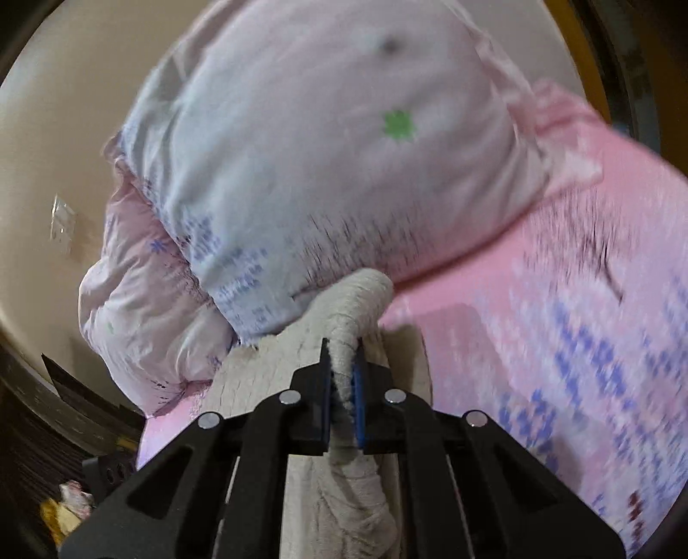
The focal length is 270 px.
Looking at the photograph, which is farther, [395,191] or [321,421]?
[395,191]

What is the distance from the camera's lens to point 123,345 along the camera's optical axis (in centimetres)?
32.7

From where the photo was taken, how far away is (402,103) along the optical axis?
0.477 ft

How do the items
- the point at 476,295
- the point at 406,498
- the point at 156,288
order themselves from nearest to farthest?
the point at 406,498
the point at 476,295
the point at 156,288

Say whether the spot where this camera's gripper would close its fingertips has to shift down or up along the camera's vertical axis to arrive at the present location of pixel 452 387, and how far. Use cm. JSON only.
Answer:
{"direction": "down", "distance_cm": 3.6}

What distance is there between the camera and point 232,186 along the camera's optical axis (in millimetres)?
198

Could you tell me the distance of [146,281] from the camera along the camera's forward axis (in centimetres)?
29.5

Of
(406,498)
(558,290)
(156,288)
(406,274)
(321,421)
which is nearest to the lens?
(406,498)

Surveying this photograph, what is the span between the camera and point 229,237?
0.743 feet

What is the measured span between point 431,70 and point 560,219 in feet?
0.519

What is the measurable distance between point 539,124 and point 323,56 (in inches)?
10.51

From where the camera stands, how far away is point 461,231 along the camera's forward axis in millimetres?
192

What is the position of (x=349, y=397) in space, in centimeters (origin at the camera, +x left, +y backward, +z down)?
(-0.2, -9.9, 4.7)

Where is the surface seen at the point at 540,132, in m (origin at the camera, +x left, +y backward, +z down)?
(-0.240, -0.215, -0.181)

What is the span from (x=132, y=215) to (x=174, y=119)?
0.174m

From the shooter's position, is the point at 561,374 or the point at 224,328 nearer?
the point at 561,374

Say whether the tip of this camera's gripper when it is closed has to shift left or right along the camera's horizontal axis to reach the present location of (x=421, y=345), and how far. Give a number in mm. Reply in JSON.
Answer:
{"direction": "right", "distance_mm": 60}

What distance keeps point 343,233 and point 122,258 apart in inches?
12.99

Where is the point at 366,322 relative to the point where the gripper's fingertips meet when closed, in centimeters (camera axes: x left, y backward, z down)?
(-1.0, 0.2, -1.7)

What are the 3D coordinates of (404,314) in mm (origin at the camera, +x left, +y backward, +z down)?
(-54, -226, 29)

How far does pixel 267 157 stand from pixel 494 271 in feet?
0.649

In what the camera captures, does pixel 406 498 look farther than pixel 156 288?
No

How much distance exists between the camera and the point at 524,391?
123 mm

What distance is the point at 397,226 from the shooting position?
192 mm

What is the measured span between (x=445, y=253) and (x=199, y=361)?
364mm

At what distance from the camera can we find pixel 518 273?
0.171 meters

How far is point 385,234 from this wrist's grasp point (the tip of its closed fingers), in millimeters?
103
